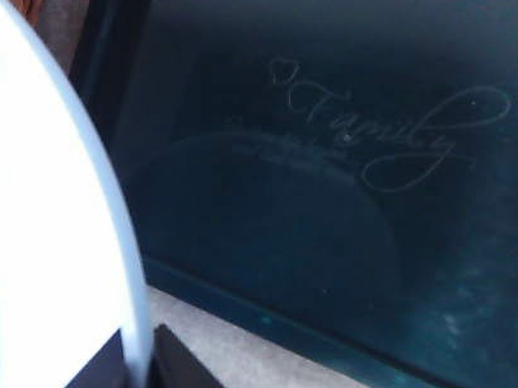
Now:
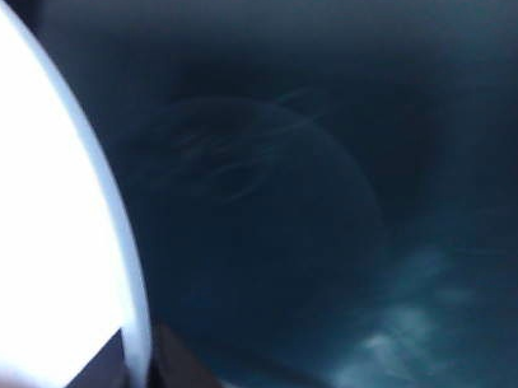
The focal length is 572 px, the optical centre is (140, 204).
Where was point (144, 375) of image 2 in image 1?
on the gripper
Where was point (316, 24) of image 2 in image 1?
out of view
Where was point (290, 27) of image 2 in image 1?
[487, 13]
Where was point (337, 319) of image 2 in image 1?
[502, 332]
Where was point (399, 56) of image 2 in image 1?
out of view
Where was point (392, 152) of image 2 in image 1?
out of view
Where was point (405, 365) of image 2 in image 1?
out of view
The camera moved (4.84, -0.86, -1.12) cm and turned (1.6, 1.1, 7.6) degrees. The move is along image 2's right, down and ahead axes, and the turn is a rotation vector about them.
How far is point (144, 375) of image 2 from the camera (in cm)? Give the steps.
In image 1: it moves with the camera, so can't triangulate
Depth ≈ 10.1 cm
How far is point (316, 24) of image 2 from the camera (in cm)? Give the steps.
In image 1: out of view, so can't triangulate
Depth ≈ 20.1 cm
